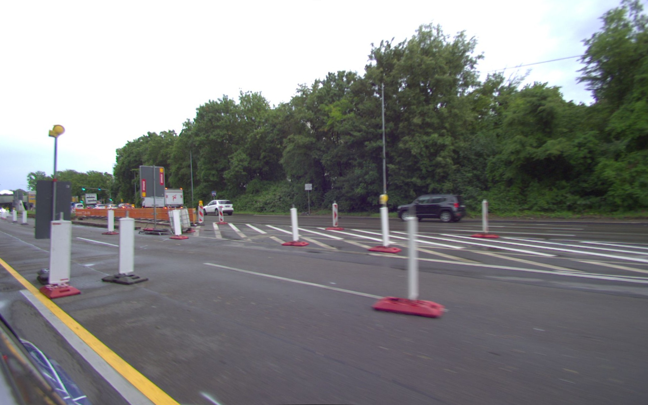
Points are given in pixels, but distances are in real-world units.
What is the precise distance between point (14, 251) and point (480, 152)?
2585cm

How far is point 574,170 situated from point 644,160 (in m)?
2.91

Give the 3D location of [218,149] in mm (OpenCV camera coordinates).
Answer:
(-13983, -7088, 47093)

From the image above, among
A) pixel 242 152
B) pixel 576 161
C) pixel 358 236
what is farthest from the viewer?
pixel 242 152

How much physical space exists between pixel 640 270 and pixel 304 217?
90.1 ft

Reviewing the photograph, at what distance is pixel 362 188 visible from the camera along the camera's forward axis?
27.3 meters

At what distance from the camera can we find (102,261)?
9616 mm

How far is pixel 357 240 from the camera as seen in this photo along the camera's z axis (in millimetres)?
12373

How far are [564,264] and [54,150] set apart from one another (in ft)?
36.4

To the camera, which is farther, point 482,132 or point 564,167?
point 482,132

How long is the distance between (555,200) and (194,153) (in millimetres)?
48119

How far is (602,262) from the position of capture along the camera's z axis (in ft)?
23.8

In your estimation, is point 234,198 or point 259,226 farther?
point 234,198

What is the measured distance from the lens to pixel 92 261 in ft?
31.7

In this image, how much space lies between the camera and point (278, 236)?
14.6 metres

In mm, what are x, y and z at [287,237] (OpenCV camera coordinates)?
(-1341, 1492, 14259)

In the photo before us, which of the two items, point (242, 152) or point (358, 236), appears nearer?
point (358, 236)

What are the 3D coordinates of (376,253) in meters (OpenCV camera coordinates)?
(1.64, 1.45, 9.66)

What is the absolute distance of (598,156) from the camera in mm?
18967

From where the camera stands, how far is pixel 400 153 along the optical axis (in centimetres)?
2635

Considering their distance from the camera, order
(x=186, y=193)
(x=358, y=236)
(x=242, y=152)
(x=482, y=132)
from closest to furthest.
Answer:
(x=358, y=236) → (x=482, y=132) → (x=242, y=152) → (x=186, y=193)

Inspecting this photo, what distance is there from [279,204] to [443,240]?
26974 millimetres

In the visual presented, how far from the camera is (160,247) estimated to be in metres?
12.4
